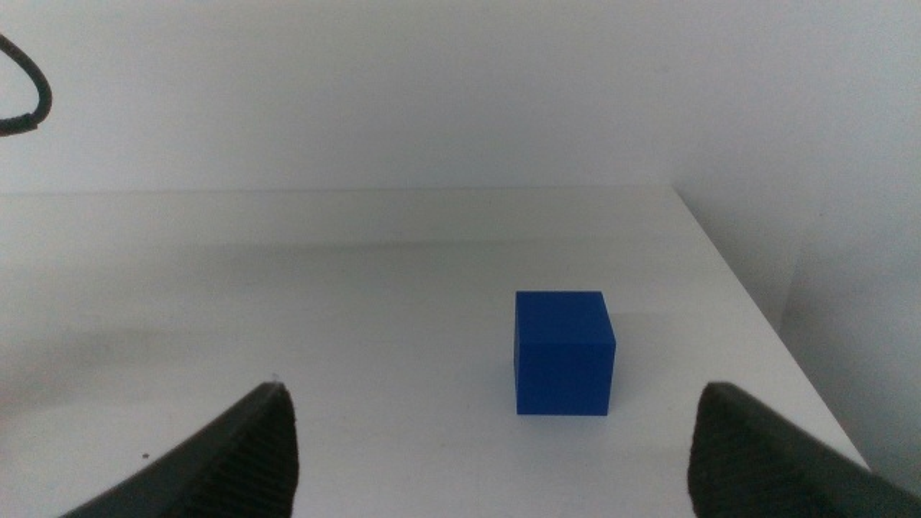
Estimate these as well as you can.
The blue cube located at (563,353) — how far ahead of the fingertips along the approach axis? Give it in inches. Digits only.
7.7
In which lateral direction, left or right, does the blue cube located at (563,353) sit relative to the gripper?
right
